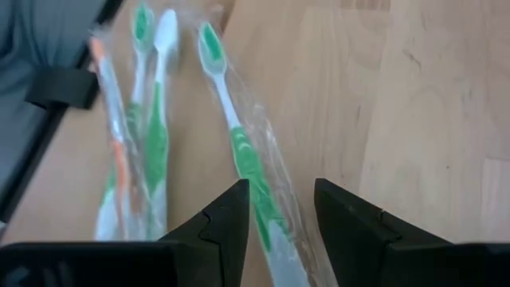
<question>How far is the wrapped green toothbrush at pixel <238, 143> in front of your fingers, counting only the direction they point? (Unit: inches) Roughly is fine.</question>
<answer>Around 1 in to go.</answer>
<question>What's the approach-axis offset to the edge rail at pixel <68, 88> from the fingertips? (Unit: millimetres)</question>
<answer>Around 71 mm forward.</answer>
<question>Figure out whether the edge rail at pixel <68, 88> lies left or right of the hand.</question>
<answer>Left, as far as I can tell.</answer>
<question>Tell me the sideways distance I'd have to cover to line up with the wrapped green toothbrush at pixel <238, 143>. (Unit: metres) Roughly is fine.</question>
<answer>From here, 0.02 m left.</answer>
